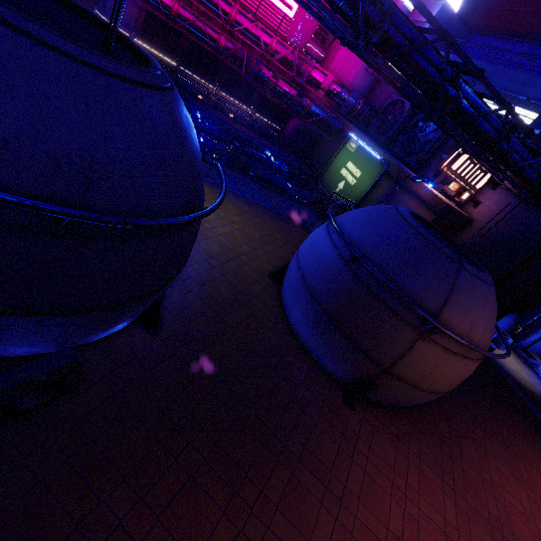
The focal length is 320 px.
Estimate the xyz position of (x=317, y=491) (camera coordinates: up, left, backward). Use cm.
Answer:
(-515, -109, -727)

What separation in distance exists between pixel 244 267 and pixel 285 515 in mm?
8343

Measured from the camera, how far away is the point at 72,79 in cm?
429

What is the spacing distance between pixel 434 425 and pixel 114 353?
38.0ft

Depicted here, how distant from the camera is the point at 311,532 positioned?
650cm

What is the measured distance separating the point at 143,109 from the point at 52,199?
209 centimetres

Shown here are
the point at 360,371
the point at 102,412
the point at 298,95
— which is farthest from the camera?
the point at 298,95

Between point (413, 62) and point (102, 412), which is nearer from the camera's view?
point (102, 412)

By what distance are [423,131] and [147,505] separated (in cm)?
3235

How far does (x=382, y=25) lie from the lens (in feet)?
39.1

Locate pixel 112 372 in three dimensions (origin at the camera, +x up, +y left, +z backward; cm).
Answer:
(-220, 339, -662)

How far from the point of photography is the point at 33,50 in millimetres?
4022

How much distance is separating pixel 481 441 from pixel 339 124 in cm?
3078

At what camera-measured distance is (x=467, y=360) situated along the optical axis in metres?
9.77

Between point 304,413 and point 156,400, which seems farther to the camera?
point 304,413

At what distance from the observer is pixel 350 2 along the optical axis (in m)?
11.3

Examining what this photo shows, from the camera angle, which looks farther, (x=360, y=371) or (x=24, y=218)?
(x=360, y=371)

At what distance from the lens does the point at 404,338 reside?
922 cm

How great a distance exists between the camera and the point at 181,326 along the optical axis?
8.65m

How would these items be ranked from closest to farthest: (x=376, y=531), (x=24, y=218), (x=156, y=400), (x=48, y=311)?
(x=24, y=218), (x=48, y=311), (x=156, y=400), (x=376, y=531)

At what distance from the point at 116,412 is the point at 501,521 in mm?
12246

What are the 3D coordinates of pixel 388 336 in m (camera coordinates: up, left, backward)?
(-1.92, -3.38, -9.26)

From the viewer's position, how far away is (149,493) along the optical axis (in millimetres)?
5397
